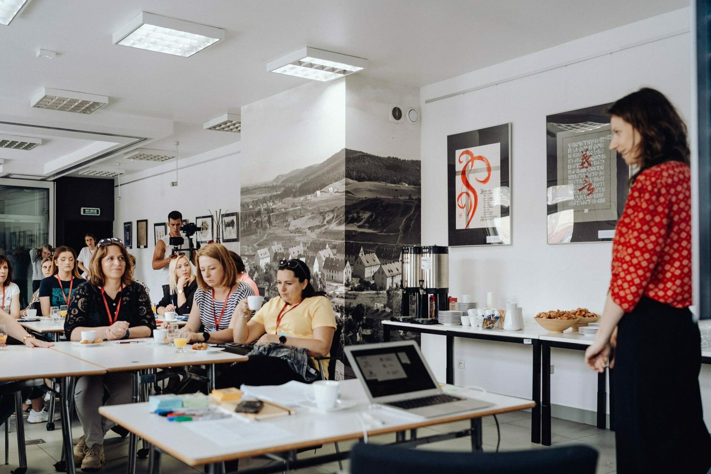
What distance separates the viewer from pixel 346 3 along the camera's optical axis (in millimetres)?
4172

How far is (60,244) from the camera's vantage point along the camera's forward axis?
1184 centimetres

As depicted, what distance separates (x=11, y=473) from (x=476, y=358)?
3.49 meters

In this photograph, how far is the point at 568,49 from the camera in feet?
15.8

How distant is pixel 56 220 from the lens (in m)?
11.9

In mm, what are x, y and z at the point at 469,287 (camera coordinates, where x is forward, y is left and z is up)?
(5469, -967, -431)

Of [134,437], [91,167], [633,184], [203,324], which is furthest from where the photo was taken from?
[91,167]

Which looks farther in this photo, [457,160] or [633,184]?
[457,160]

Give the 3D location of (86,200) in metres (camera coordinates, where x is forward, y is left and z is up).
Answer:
(12.05, 5.05, 0.68)

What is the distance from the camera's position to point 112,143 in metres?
8.34

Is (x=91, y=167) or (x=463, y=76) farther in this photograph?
(x=91, y=167)

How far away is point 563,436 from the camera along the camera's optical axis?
429cm

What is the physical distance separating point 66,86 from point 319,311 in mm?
3905

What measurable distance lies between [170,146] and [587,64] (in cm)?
603

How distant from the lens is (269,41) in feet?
16.0

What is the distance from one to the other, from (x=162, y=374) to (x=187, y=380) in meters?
0.20

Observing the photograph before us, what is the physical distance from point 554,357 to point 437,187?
1.84 meters

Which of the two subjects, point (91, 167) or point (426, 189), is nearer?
point (426, 189)

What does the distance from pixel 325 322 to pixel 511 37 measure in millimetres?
2599

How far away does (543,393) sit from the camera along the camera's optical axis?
4.11 metres

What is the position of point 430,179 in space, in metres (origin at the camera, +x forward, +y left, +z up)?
(5.90, -0.69, 0.53)

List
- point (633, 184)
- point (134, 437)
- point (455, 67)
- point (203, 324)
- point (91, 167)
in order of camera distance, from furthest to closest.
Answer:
point (91, 167), point (455, 67), point (203, 324), point (134, 437), point (633, 184)

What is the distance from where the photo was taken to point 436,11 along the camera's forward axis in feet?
14.0
